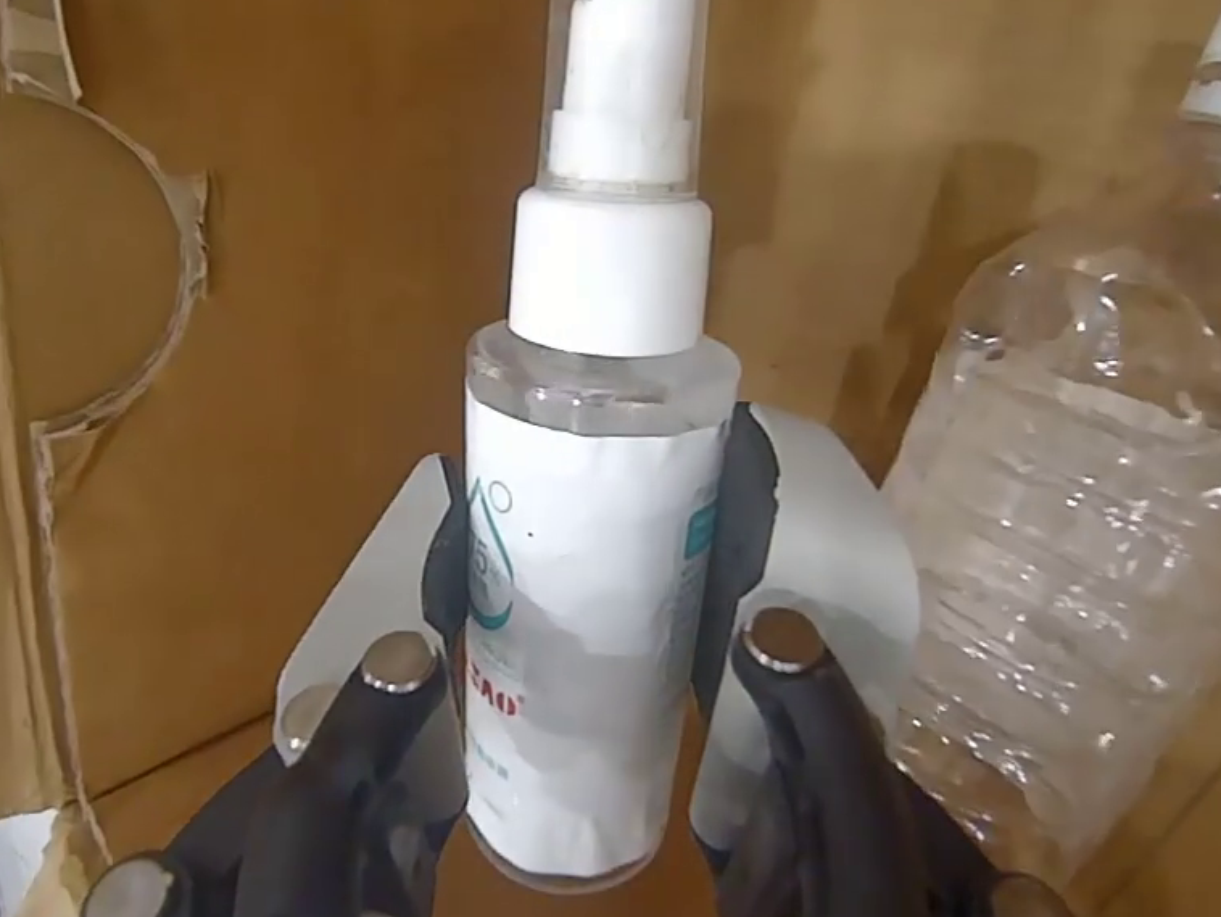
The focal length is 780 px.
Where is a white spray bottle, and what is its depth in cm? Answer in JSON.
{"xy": [596, 400], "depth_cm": 9.6}
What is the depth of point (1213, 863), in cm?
15.3
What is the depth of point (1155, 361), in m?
0.114
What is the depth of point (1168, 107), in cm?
13.5
